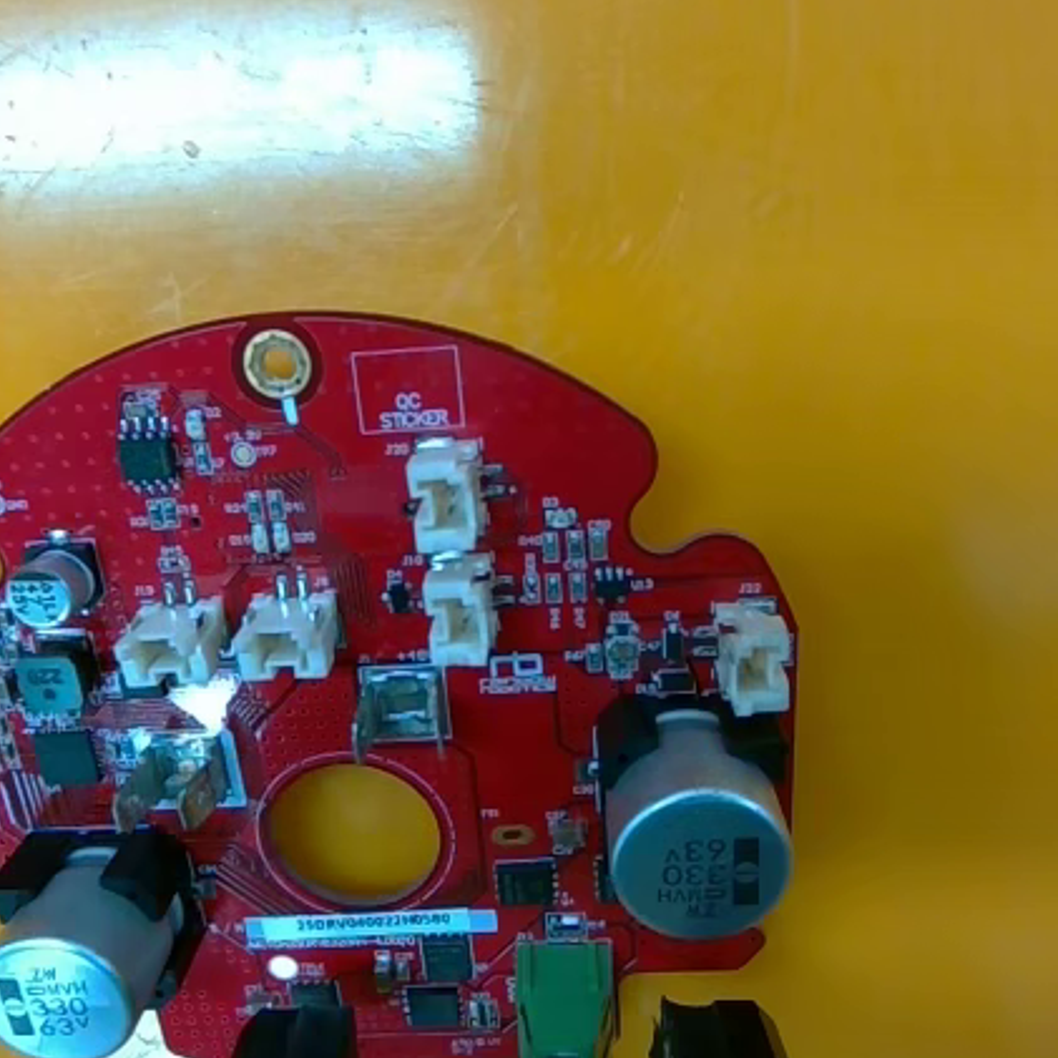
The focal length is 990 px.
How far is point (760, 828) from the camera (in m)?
0.084
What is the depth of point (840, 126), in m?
0.094
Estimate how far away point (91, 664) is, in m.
0.097
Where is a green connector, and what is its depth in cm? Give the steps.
Location: (564, 1041)
Endpoints: (518, 1046), (611, 1046)
Size in pixels = 611 - 518 = 93 px
Real size ≈ 1.0 cm
Distance from the camera = focal length * real size / size in pixels = 990 * 1.0 / 93 = 10.6 cm
